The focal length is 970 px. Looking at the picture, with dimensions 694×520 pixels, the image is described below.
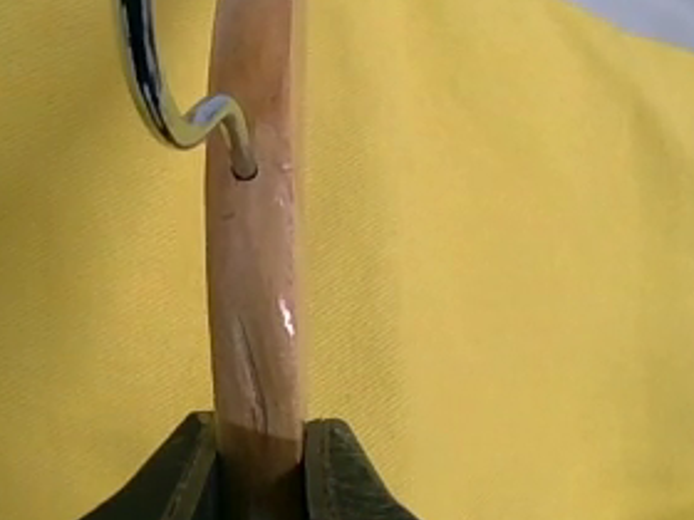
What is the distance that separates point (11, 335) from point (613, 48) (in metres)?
0.22

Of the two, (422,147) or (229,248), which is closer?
(229,248)

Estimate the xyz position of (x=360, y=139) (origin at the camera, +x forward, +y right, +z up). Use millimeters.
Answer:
(264, 3, 32)

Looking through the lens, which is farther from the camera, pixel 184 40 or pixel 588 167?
pixel 588 167

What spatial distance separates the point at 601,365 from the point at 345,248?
0.10 metres

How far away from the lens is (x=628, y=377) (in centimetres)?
30.7

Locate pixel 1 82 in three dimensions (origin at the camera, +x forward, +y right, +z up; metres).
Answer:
(0.209, -0.075, 0.038)

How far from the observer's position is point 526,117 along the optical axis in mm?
308

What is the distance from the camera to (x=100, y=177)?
0.708ft

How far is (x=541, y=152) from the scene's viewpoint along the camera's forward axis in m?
0.31

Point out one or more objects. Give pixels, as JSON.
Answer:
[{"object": "wooden hanger", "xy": [256, 214]}]

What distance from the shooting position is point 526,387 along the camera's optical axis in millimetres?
284

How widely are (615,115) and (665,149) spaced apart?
0.072 ft

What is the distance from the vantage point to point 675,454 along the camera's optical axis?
30.8 cm

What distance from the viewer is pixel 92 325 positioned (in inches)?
8.15

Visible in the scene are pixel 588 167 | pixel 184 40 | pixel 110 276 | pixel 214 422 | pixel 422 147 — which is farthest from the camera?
pixel 588 167

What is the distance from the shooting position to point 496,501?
26.6cm

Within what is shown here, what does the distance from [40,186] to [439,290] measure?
11.4cm
